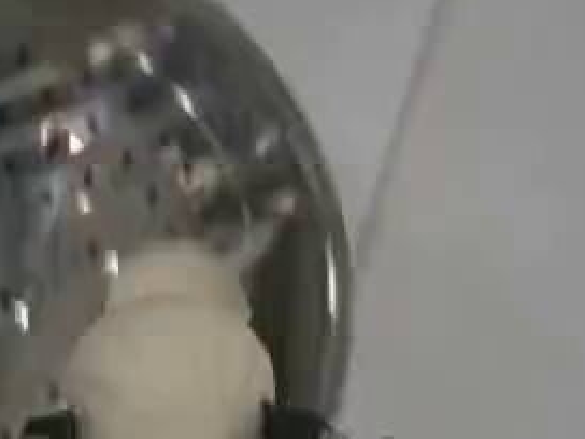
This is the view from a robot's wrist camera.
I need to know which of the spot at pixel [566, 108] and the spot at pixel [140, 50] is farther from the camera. The spot at pixel [566, 108]
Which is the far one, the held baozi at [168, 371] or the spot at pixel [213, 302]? The spot at pixel [213, 302]
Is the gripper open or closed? The gripper is partly open, with its fingers apart on either side of an object.
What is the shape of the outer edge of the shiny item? Curved and rounded
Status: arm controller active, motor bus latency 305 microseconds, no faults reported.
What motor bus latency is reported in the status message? The reported motor bus latency is 305 microseconds.
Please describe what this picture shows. The picture shows a blurry view of a cream-coloured, rounded object between dark gripper fingers, in front of a shiny, dotted surface with a curved rim on a plain grey background.
